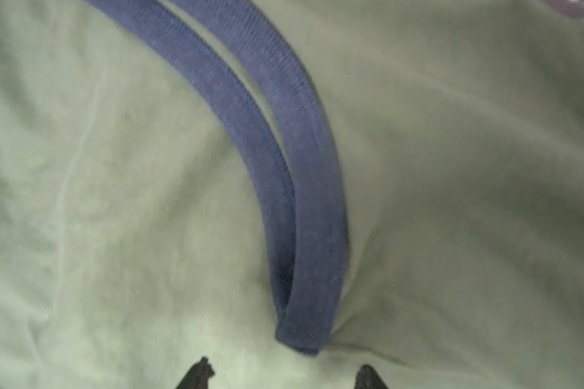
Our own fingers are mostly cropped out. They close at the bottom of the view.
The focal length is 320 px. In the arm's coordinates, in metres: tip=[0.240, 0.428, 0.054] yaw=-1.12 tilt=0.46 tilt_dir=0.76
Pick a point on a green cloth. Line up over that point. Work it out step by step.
Green cloth: pixel (53, 259)
Spot straight below the gripper: (296, 322)
Offset right in the image: about -0.105 m
Offset up in the image: about 0.023 m
Image right, in the arm's axes = (cos(yaw), sin(yaw)) = (cos(-1.12), sin(-1.12)) = (0.436, -0.900)
Image up, in the arm's axes = (-sin(yaw), cos(yaw)) = (0.900, 0.436)
Move = offset right * image right + offset up * image up = -0.105 * (0.436, -0.900) + 0.023 * (0.900, 0.436) = (-0.025, 0.105) m
New position = tip + move = (0.240, 0.428) + (-0.025, 0.105) = (0.215, 0.533) m
Distance to move = sqrt((-0.025)^2 + 0.105^2) = 0.108 m
Already lined up (within 0.02 m)? 0.108 >= 0.02, so no
